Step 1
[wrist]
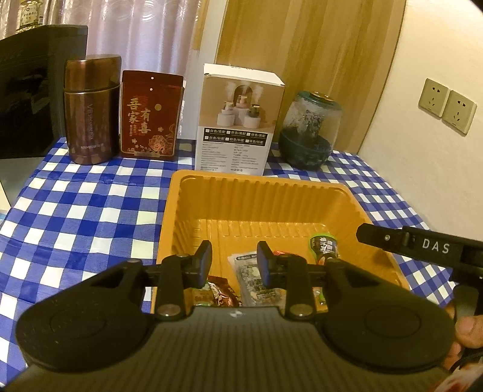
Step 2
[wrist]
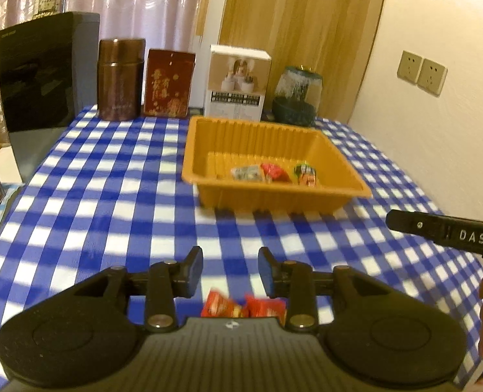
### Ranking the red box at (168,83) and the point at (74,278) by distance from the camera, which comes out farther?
red box at (168,83)

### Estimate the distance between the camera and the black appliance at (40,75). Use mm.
478

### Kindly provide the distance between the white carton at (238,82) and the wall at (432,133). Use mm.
528

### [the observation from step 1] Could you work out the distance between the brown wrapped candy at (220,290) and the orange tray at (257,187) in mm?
154

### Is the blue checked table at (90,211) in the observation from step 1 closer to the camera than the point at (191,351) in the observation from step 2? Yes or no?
No.

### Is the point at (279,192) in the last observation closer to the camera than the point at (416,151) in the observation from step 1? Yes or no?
Yes.

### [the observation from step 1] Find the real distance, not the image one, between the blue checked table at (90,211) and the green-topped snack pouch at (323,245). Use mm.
338

